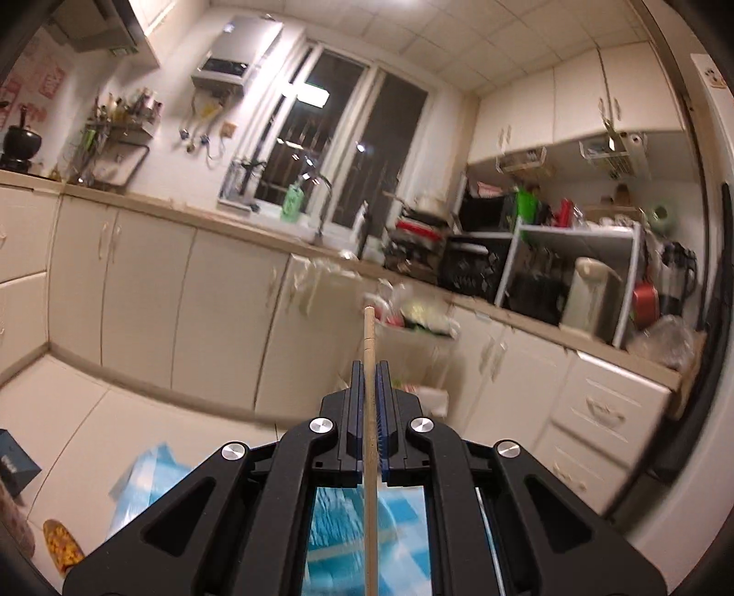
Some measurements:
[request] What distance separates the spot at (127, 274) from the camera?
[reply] Around 79.4 cm.
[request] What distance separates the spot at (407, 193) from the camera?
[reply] Around 176.9 cm.
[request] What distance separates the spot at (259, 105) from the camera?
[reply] Around 131.4 cm.
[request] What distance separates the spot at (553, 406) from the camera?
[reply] Around 67.2 cm.
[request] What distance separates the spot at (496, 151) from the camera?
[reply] Around 142.9 cm.
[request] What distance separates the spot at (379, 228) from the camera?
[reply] Around 178.7 cm.
